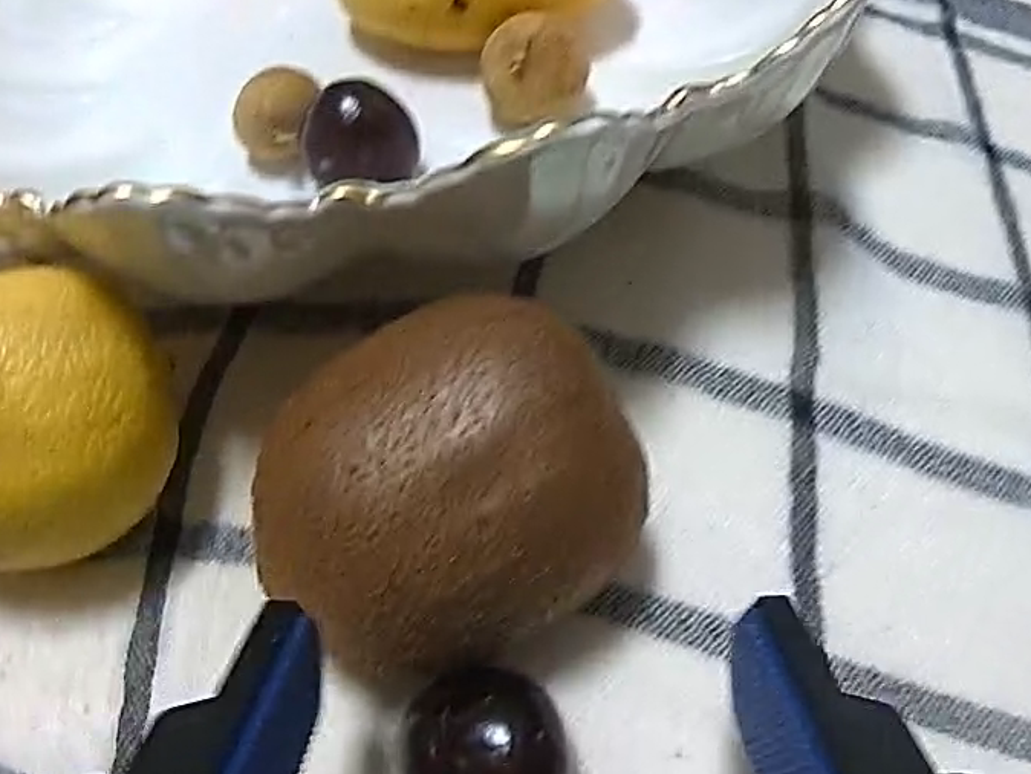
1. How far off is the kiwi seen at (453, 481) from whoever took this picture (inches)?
5.0
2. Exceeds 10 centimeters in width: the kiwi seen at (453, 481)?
No.
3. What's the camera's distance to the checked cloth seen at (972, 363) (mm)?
188
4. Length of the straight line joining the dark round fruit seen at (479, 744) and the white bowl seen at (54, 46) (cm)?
23.9
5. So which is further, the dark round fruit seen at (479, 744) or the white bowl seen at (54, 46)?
white bowl
